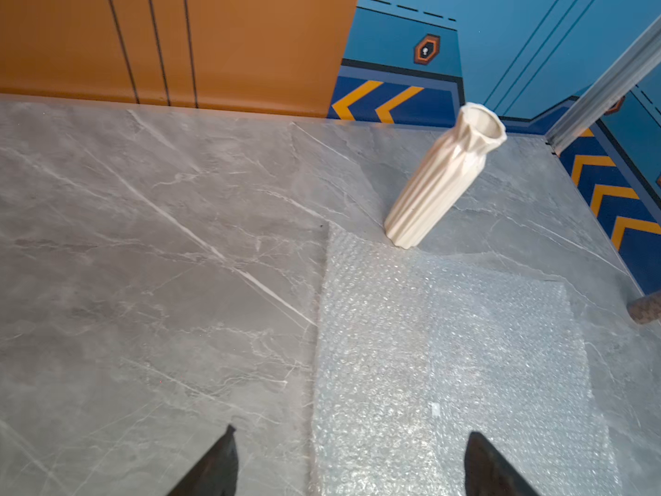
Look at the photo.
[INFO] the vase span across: 57 mm
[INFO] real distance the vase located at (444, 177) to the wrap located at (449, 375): 218 mm
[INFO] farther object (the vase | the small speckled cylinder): the small speckled cylinder
